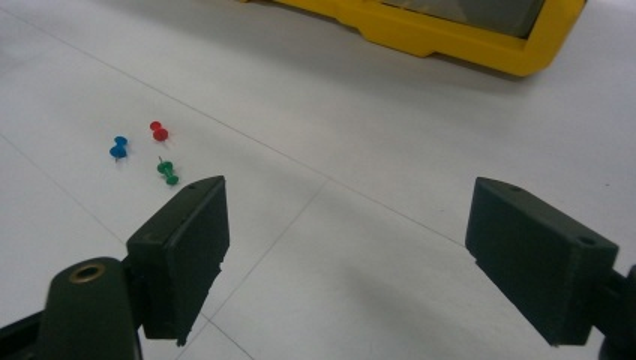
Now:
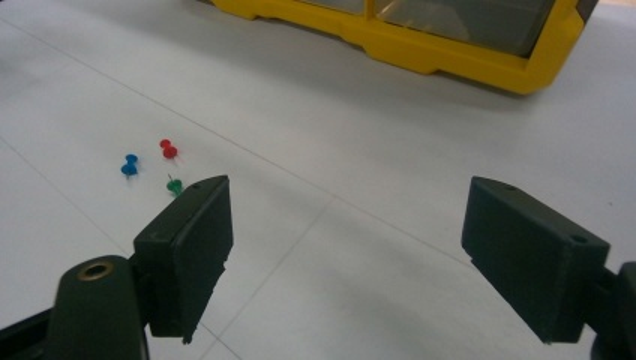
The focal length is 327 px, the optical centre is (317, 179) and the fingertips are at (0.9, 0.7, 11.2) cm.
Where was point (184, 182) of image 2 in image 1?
[175, 164]
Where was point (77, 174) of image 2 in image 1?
[64, 157]
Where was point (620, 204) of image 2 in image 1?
[618, 186]
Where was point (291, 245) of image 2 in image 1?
[285, 227]
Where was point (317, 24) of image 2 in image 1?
[311, 6]
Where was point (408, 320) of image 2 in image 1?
[404, 300]
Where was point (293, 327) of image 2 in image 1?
[286, 309]
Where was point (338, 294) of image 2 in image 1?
[333, 276]
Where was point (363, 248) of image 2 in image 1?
[359, 229]
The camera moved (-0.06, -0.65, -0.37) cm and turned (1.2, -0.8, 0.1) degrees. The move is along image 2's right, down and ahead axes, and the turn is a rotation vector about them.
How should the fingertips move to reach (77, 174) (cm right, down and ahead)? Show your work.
Same point in image 1: (64, 157)
Lens distortion: small
With the camera's turn undone = (64, 157) rotated by (-1.2, 0.8, -0.1) degrees = (71, 164)
Shift in y = 164 − 174 = -10 px
Pixels from centre = 164 − 179 = -15 px
Depth = (focal length × move down − pixels from centre × move ahead) ÷ shift = (327 × (-0.65) − (-15) × (-0.37)) ÷ (-10) = (-212.55 − 5.55) ÷ (-10) = -218.1 ÷ (-10) = 21.8 cm
Right of the camera ≈ -16.2 cm
Down from the camera ≈ -0.3 cm
From the fingertips = (right, down, depth) − fingertips = (-16.2, -0.3, 21.8) − (0.9, 0.7, 11.2) = (-17.1, -1.0, 10.6) cm
Is that point where the fingertips would close? no
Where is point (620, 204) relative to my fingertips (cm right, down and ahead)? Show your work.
Same point in image 1: (618, 186)
Lens distortion: small
With the camera's turn undone = (618, 186) rotated by (-1.2, 0.8, -0.1) degrees = (627, 192)
Shift in y = 192 − 204 = -12 px
Pixels from centre = 192 − 179 = 13 px
Depth = (focal length × move down − pixels from centre × move ahead) ÷ shift = (327 × (-0.65) − 13 × (-0.37)) ÷ (-12) = (-212.55 − (-4.81)) ÷ (-12) = -207.74 ÷ (-12) = 17.3 cm
Right of the camera ≈ 16.2 cm
Down from the camera ≈ 1.3 cm
From the fingertips = (right, down, depth) − fingertips = (16.2, 1.3, 17.3) − (0.9, 0.7, 11.2) = (15.3, 0.6, 6.1) cm
Is that point where the fingertips would close? no
